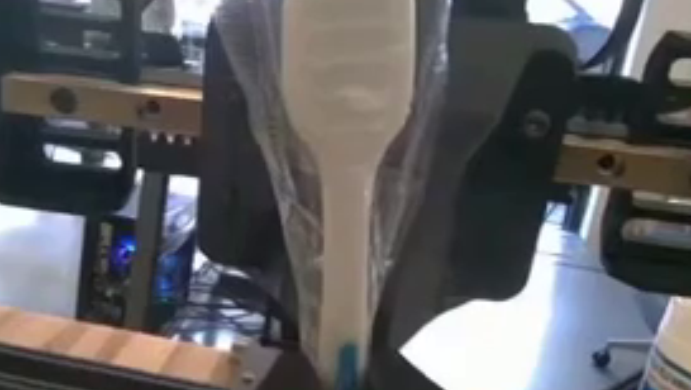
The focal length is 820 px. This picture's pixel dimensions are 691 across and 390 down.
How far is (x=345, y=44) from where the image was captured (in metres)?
0.10

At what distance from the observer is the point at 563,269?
421.8 cm

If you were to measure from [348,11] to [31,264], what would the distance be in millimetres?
3305

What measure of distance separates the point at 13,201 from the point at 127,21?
0.05m

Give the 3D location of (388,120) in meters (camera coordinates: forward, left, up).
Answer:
(0.097, -0.005, 0.009)

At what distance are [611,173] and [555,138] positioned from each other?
2.1 cm

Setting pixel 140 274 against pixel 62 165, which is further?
pixel 140 274

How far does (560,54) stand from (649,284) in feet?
0.20

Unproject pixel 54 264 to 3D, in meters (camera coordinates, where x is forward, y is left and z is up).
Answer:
(3.184, 1.170, -0.279)

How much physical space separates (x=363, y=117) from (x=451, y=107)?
0.06 metres

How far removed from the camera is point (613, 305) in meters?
3.86

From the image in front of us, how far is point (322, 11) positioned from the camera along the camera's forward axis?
9.6 cm

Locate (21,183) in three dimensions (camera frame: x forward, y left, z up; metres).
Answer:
(0.190, 0.077, 0.003)

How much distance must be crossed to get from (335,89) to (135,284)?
1837 millimetres

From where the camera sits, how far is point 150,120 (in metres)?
0.18

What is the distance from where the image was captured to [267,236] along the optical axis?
0.563ft

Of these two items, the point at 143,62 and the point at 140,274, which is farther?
the point at 140,274

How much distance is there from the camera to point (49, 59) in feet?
0.61

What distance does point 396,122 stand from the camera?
98 mm

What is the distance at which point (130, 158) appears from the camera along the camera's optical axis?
0.19m
